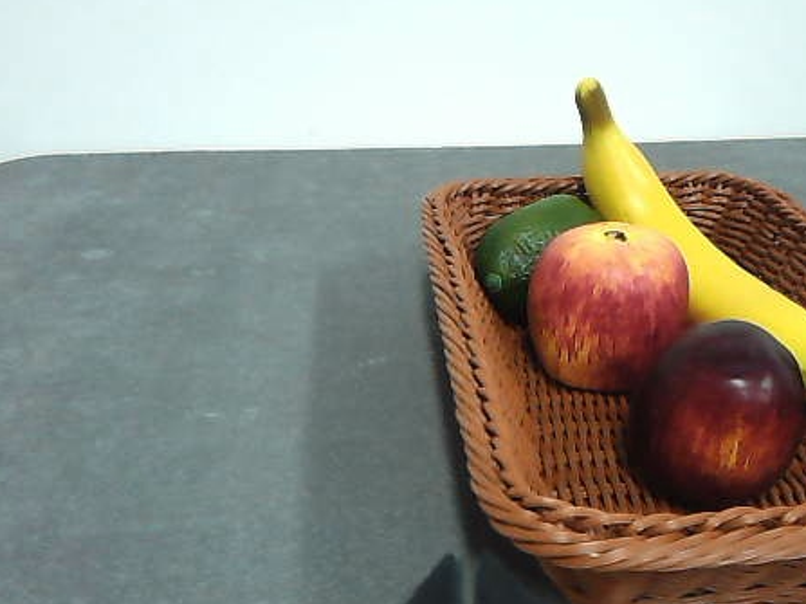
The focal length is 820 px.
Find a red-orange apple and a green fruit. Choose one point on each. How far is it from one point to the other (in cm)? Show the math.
Red-orange apple: pixel (610, 280), depth ≈ 33.2 cm
Green fruit: pixel (511, 246), depth ≈ 39.9 cm
Offset in the image plane ≈ 4.5 cm
Depth offset = 39.9 - 33.2 = 6.7 cm
Distance = √(offset in the image plane² + depth offset²) = √(4.5² + 6.7²) = 8.1 cm
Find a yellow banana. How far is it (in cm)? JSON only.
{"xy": [626, 190], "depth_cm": 41.4}
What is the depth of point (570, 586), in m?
0.26
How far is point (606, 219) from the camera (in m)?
0.42
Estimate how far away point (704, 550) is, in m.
0.22
